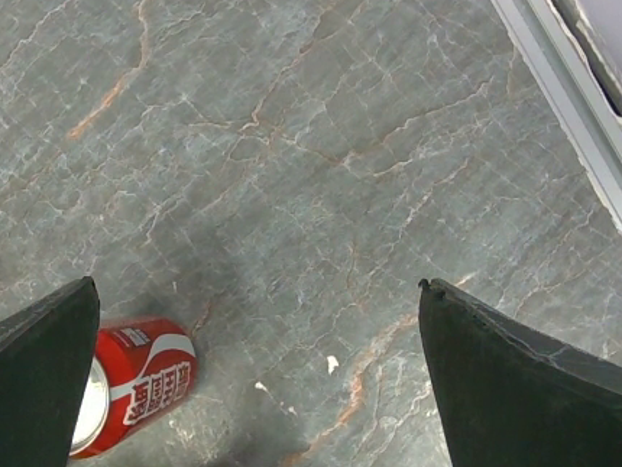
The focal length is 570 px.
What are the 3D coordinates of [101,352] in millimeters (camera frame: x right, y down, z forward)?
(-97, 55, 254)

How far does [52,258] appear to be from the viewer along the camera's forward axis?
37.9 cm

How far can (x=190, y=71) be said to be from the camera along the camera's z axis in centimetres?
38.0

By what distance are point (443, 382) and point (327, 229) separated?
0.229 metres

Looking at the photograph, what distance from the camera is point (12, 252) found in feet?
1.259

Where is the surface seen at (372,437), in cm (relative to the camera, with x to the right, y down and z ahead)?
(3.6, 12.2, 34.2)

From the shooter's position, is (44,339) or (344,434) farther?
(344,434)

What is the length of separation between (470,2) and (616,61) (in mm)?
109

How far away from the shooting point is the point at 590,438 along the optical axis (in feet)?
0.248

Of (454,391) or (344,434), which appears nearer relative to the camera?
(454,391)

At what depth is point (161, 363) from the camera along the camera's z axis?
29.7cm

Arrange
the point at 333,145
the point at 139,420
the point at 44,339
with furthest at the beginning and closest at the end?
the point at 333,145 → the point at 139,420 → the point at 44,339

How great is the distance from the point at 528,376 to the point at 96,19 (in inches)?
15.62

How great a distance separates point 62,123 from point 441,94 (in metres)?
0.259

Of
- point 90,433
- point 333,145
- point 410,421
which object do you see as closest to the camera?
point 90,433

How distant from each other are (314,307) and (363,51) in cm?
16.6

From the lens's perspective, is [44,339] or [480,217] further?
[480,217]

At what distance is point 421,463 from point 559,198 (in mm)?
175

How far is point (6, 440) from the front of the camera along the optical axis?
9.3 centimetres

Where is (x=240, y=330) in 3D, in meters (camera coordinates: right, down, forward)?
(-0.045, 0.062, 0.358)

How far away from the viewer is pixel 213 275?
0.364m

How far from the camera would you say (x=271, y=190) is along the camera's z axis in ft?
1.196

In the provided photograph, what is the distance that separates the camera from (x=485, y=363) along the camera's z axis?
0.109 metres
